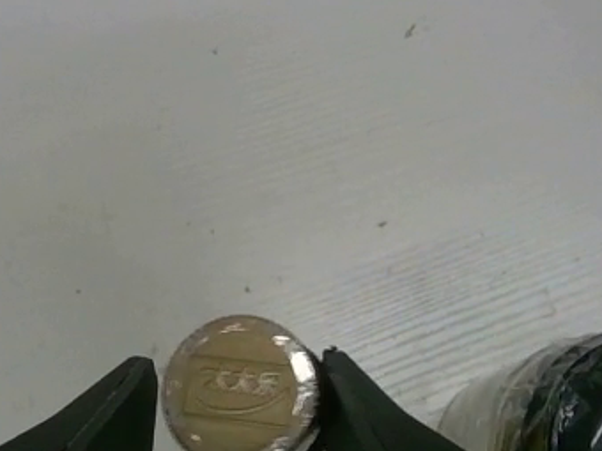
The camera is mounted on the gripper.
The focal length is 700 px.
The estimated depth of the surface at (408,423) from the camera is 10.1 centimetres.
The estimated depth of the surface at (439,229) from the camera is 28.8 centimetres.
The estimated depth of the surface at (280,160) from the camera is 29.8 centimetres.
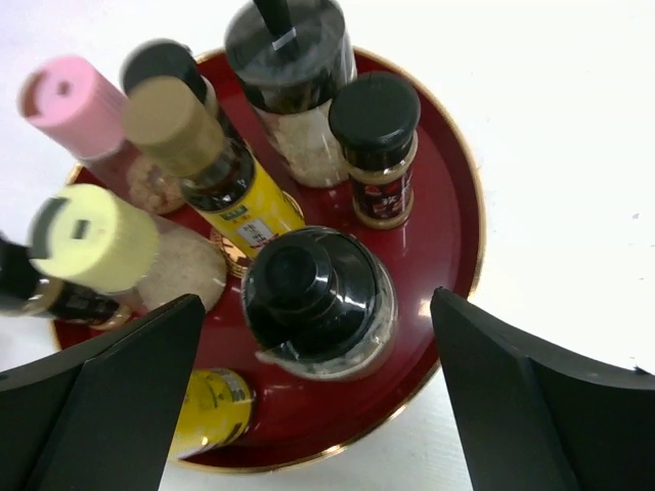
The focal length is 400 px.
The estimated depth of the surface at (157,195) from the camera is 28.8 centimetres.
The estimated depth of the surface at (622,340) from the camera is 23.0 centimetres.
The estimated depth of the surface at (4,208) from the camera is 34.2 centimetres.
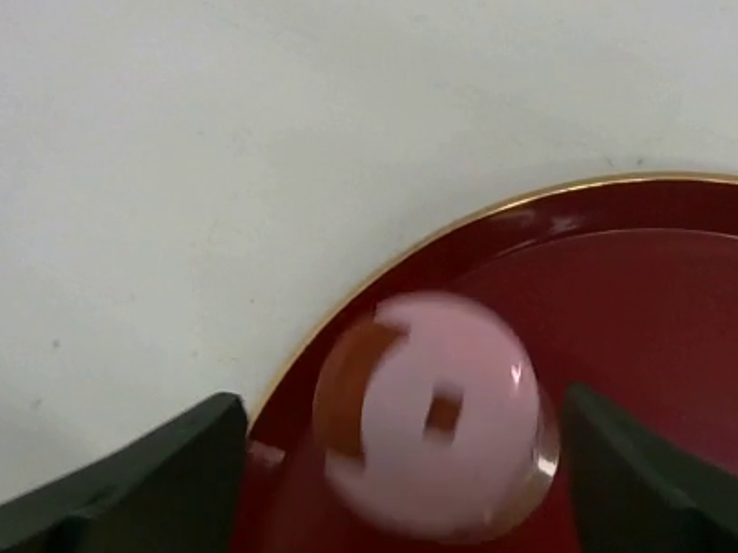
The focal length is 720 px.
The estimated depth of the surface at (158,83) from the camera is 32.9 centimetres.
The estimated depth of the surface at (285,254) from the camera is 28.6 centimetres.
The estimated depth of the surface at (492,502) from the camera is 14.0 centimetres.
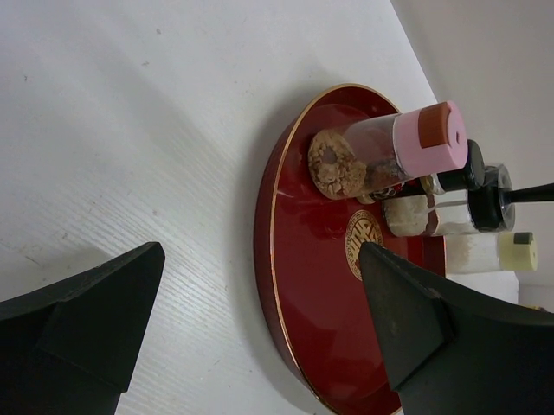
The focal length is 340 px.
The estimated depth of the surface at (198,15) from the camera is 22.4 centimetres.
The estimated depth of the surface at (275,67) from the camera is 27.2 centimetres.
The estimated depth of the surface at (353,284) from the camera is 31.3 centimetres.
